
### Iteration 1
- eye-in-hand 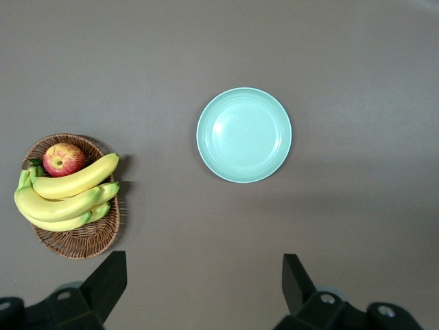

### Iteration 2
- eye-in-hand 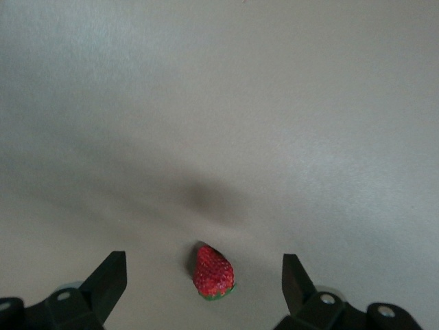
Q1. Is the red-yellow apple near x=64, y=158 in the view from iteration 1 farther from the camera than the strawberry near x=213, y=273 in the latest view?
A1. Yes.

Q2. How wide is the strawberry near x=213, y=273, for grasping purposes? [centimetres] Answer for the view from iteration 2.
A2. 3.4 centimeters.

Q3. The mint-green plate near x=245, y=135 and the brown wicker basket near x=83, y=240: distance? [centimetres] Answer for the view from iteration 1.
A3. 44.1 centimeters.

